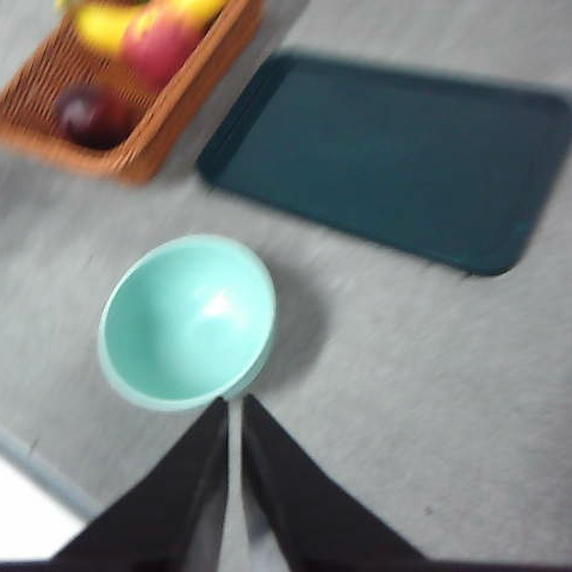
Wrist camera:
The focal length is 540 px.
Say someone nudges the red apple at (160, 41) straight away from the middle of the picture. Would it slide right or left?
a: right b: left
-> b: left
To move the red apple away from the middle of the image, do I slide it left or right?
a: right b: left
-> b: left
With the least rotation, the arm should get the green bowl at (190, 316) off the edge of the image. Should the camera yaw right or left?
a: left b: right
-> b: right
